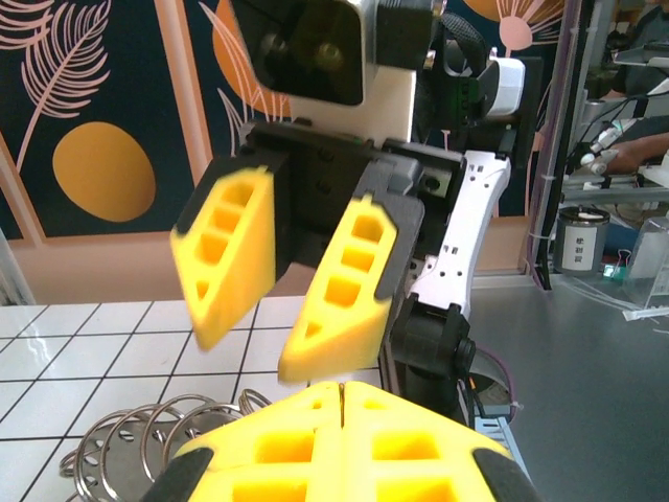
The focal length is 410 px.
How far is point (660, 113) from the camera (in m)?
0.65
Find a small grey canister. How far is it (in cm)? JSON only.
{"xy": [581, 225], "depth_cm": 71.0}
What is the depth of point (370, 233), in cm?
14.4
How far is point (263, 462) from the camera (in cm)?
7.1
